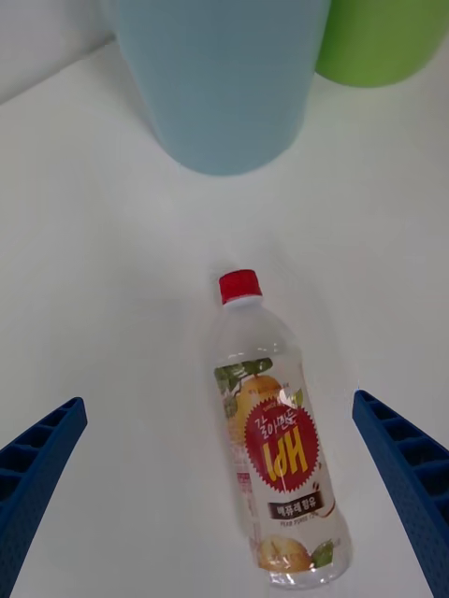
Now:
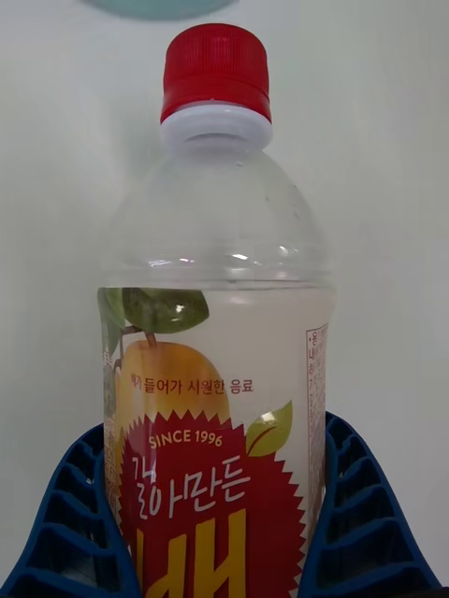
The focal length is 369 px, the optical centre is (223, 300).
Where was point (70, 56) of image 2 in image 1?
[194, 204]
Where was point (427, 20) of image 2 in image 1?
[409, 139]
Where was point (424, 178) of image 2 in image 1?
[412, 247]
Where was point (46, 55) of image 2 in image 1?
[181, 206]
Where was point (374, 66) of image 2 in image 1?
[375, 177]
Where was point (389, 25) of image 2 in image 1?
[383, 147]
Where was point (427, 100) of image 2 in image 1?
[412, 194]
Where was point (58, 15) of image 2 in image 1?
[185, 181]
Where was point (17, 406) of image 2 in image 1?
[192, 398]
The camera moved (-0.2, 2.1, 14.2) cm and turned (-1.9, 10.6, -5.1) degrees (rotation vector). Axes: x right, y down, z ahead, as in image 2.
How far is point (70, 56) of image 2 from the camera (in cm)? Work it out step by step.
Same point in image 1: (194, 204)
Lens distortion: small
With the camera's turn undone = (194, 204) rotated by (1.9, -10.6, 5.1) degrees = (133, 182)
Parallax in y = 182 − 56 = 126 px
Pixels from centre = 182 − 300 = -118 px
Depth = (focal length × move down − pixels from centre × move ahead) ÷ parallax = (369 × 2.1 − (-118) × 14.2) ÷ 126 = (774.9 − (-1675.6)) ÷ 126 = 2450.5 ÷ 126 = 19.4 cm
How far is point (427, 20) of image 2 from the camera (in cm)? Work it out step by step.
Same point in image 1: (409, 139)
Lens distortion: small
With the camera's turn undone = (409, 139) rotated by (1.9, -10.6, 5.1) degrees = (345, 150)
Parallax in y = 150 − 20 = 130 px
Pixels from centre = 150 − 300 = -150 px
Depth = (focal length × move down − pixels from centre × move ahead) ÷ parallax = (369 × 2.1 − (-150) × 14.2) ÷ 130 = (774.9 − (-2130)) ÷ 130 = 2904.9 ÷ 130 = 22.3 cm
